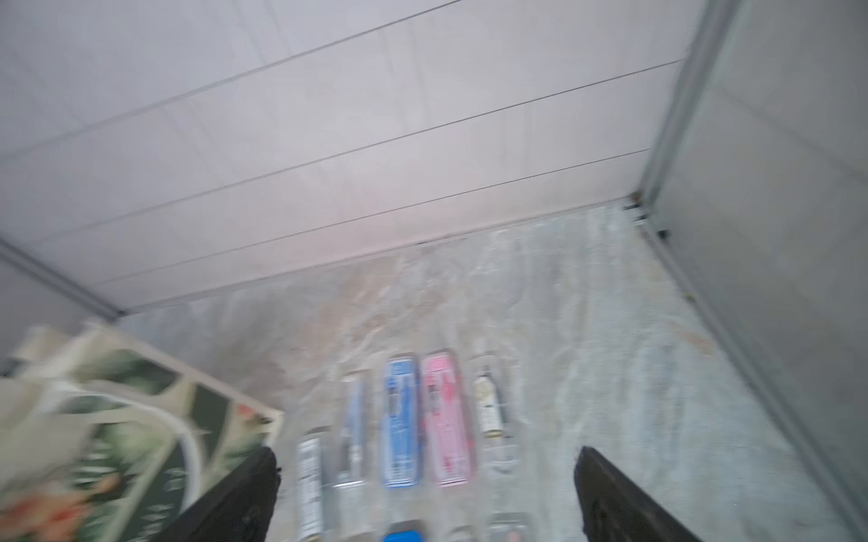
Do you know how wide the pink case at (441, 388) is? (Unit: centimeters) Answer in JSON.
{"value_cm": 5.1}

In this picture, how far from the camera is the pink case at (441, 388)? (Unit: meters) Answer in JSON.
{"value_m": 0.411}

